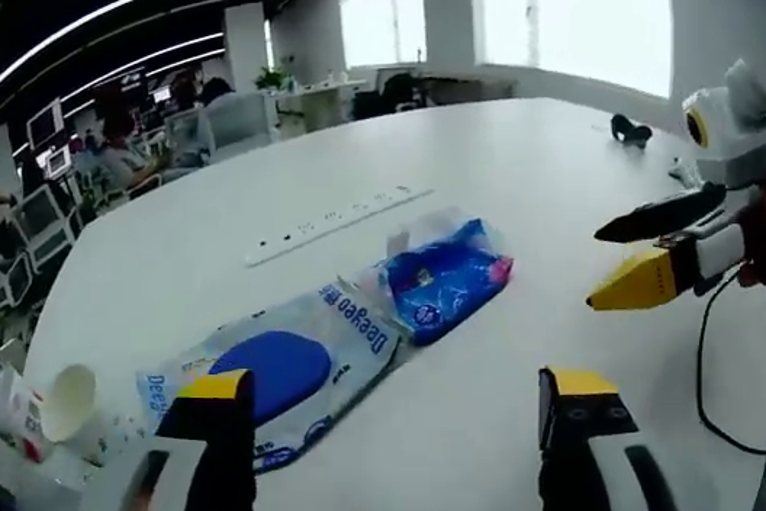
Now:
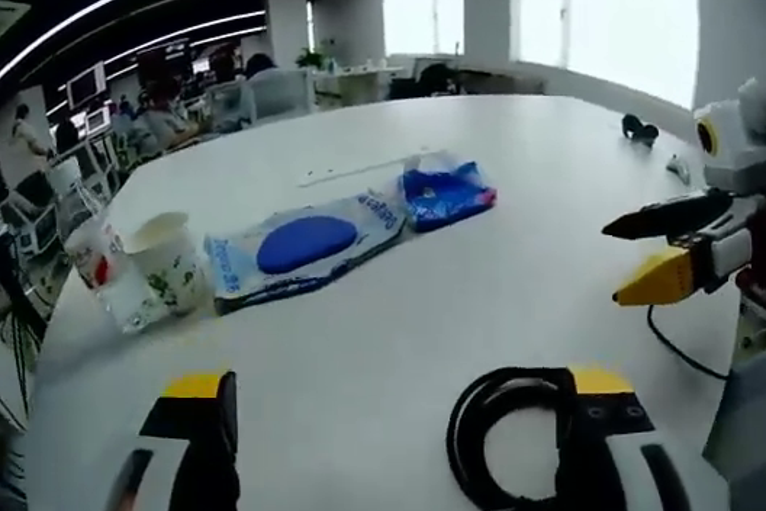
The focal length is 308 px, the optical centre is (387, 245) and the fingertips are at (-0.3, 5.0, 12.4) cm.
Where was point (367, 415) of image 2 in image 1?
out of view
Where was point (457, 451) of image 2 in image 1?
out of view
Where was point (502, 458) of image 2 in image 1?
out of view
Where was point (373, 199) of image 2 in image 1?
[347, 299]
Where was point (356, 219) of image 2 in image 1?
[326, 336]
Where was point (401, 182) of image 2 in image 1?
[384, 275]
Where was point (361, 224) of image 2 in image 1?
[335, 344]
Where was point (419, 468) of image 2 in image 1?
out of view
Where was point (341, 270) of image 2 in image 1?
[318, 434]
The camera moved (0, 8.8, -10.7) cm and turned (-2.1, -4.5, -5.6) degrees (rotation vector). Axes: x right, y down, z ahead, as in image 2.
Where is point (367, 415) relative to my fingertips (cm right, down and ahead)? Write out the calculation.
In image 1: out of view, so can't triangulate
Depth by eye ≈ 17.6 cm
Right of the camera ≈ -1.3 cm
Down from the camera ≈ 10.9 cm
From the fingertips = (right, down, depth) - fingertips = (-1.3, 10.9, 17.6) - (-0.3, 5.0, 12.4) = (-1.0, 5.9, 5.2) cm
Between the fingers? no
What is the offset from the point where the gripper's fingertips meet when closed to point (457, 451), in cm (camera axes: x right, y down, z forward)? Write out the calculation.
In image 1: out of view, so can't triangulate
Depth by eye ≈ 14.7 cm
Right of the camera ≈ 4.1 cm
Down from the camera ≈ 12.0 cm
From the fingertips = (right, down, depth) - fingertips = (4.1, 12.0, 14.7) - (-0.3, 5.0, 12.4) = (4.4, 7.0, 2.3) cm
Between the fingers? no
